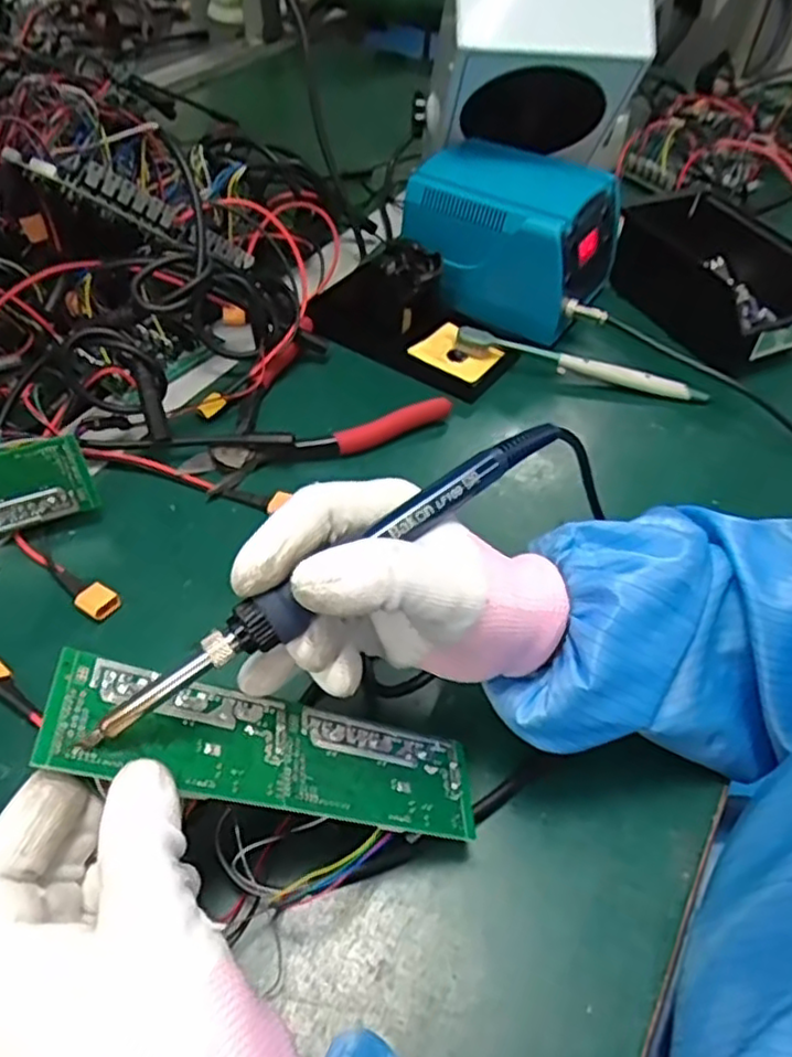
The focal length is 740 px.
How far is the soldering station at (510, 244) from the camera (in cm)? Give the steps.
Endpoints: (402, 219), (612, 267)
Actual span ≈ 17.0 cm
Span in pixels = sqrt((612 - 402)^2 + (267 - 219)^2) = 215 px
Distance from the camera = focal length * actual span / span in pixels = 740 * 17.0 / 215 = 58.5 cm
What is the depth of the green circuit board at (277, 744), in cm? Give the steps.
Endpoints: (46, 706), (471, 809)
Actual span ≈ 16.9 cm
Span in pixels = sqrt((471 - 46)^2 + (809 - 706)^2) = 437 px
Distance from the camera = focal length * actual span / span in pixels = 740 * 16.9 / 437 = 28.6 cm
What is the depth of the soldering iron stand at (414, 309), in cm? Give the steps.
Endpoints: (360, 262), (473, 402)
Actual span ≈ 13.2 cm
Span in pixels = sqrt((473 - 360)^2 + (402 - 262)^2) = 180 px
Distance from the camera = focal length * actual span / span in pixels = 740 * 13.2 / 180 = 54.3 cm
